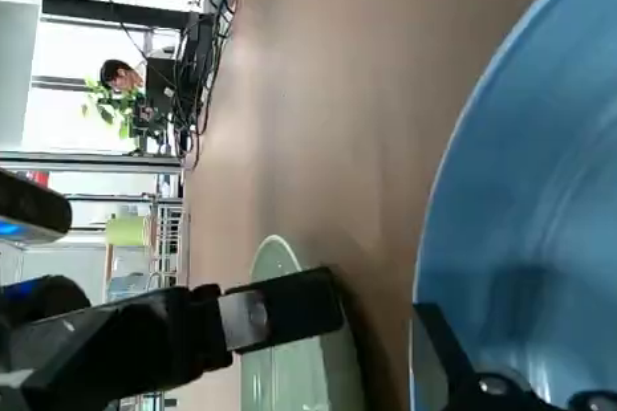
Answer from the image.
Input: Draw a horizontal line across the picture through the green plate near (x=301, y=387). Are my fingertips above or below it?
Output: above
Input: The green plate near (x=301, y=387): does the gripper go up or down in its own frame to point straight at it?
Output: down
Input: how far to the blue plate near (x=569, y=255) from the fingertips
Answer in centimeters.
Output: 8.4cm
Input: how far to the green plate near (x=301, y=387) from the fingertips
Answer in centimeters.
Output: 19.0cm
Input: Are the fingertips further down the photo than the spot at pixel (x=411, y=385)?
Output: no
